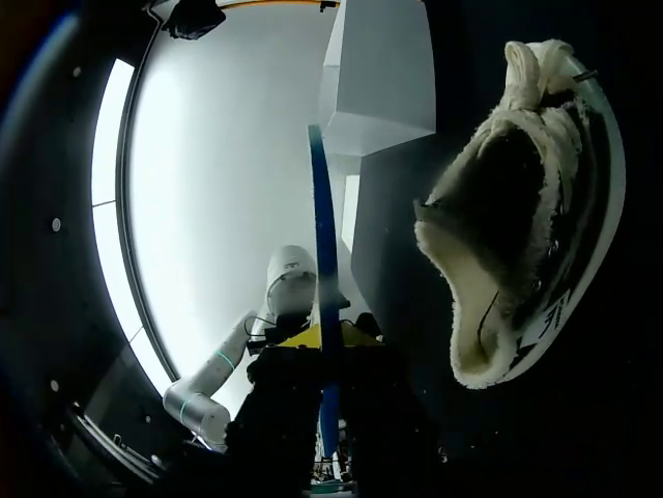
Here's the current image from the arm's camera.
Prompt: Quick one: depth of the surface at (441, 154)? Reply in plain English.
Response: The surface at (441, 154) is at a depth of 0.24 m.

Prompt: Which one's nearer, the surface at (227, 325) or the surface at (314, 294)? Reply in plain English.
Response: Of the two, the surface at (227, 325) and the surface at (314, 294), the one nearest the camera is the surface at (314, 294).

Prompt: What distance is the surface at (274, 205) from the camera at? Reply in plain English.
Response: The surface at (274, 205) appears at a camera distance of 1.45 m.

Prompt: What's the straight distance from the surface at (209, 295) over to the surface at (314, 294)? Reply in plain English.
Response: The real-world distance between the surface at (209, 295) and the surface at (314, 294) is approximately 1.69 m.

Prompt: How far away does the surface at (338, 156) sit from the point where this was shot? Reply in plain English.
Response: Relative to the camera, the surface at (338, 156) sits at a depth of 1.40 m.

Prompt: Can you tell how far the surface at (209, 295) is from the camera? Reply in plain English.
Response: In camera coordinates, the surface at (209, 295) has a depth of 1.58 m.

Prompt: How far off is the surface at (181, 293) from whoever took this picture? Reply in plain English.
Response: The distance from the camera to the surface at (181, 293) is 1.55 m.

